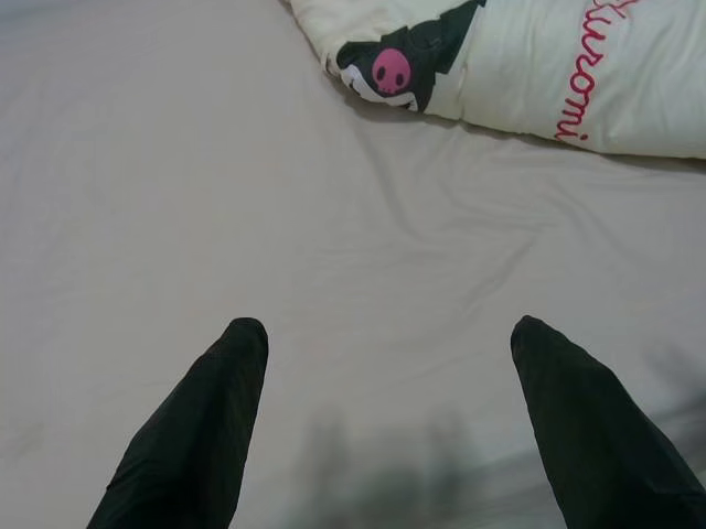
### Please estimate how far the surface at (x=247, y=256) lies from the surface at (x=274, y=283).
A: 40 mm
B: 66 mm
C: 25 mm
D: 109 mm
A

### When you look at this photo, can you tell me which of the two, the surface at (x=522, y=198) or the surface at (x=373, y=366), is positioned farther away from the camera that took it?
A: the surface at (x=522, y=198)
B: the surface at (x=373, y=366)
A

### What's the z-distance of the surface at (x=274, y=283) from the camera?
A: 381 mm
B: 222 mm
A

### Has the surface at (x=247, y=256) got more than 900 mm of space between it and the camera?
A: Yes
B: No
B

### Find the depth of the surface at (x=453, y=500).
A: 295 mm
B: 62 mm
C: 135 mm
A

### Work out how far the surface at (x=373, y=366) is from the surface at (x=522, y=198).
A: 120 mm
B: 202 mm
B

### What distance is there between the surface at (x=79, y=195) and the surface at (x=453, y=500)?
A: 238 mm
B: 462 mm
B

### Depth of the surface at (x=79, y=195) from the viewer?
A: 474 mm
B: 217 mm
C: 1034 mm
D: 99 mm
A

